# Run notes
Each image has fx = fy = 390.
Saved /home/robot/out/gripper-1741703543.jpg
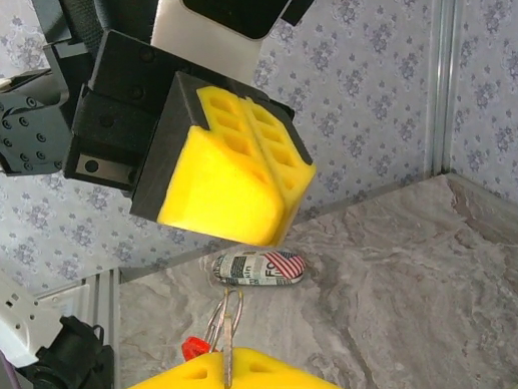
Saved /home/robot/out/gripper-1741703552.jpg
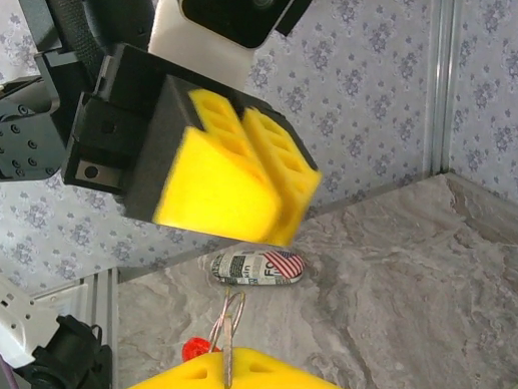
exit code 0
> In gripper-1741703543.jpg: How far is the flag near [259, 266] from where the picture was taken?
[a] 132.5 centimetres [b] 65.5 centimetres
[b]
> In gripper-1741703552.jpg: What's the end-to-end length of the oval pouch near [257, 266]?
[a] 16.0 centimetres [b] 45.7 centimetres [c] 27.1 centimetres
[a]
